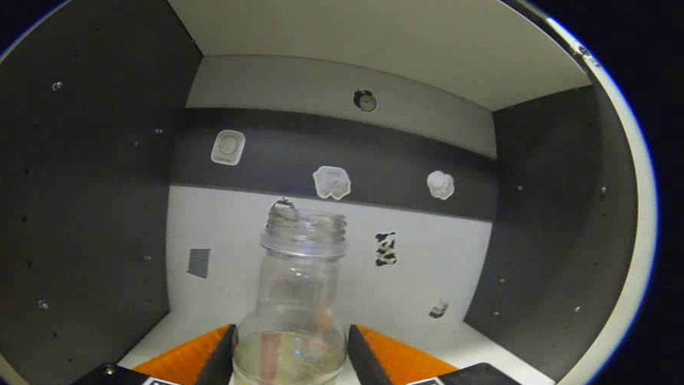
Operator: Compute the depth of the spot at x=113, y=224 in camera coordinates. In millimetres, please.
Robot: Close to 136 millimetres.
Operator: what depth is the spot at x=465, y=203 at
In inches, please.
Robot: Estimated at 12.9 inches.
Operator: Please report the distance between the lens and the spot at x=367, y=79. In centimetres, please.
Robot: 31.2 centimetres from the camera.
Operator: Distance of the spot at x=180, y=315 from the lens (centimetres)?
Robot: Roughly 23.0 centimetres.
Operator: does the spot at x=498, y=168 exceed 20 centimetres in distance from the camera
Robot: Yes.
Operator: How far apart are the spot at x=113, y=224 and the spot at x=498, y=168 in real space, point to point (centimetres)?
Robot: The distance is about 50.6 centimetres.
